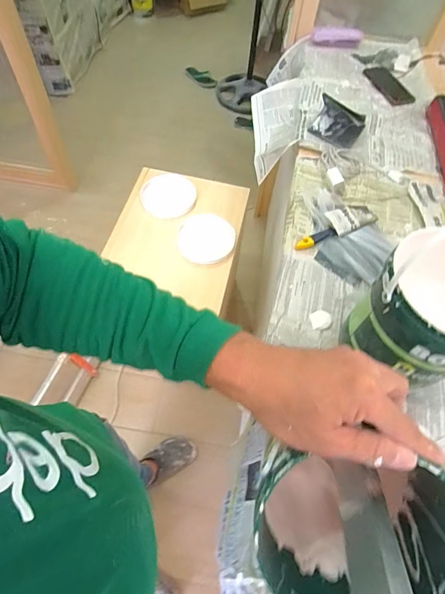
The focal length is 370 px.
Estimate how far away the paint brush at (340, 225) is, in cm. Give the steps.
Edge pixels: (294, 248), (374, 215)
Physical size across the line of sight ≈ 17.7 cm
Size in the image = √((374 - 294)² + (248 - 215)²) = 87 px
Distance = focal length × physical size / size in the image = 370 × 17.7 / 87 = 75.3 cm
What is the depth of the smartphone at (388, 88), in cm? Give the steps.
Edge pixels: (371, 67), (406, 104)
Physical size across the line of sight ≈ 15.0 cm
Size in the image = √((406 - 371)² + (104 - 67)²) = 51 px
Distance = focal length × physical size / size in the image = 370 × 15.0 / 51 = 108.8 cm
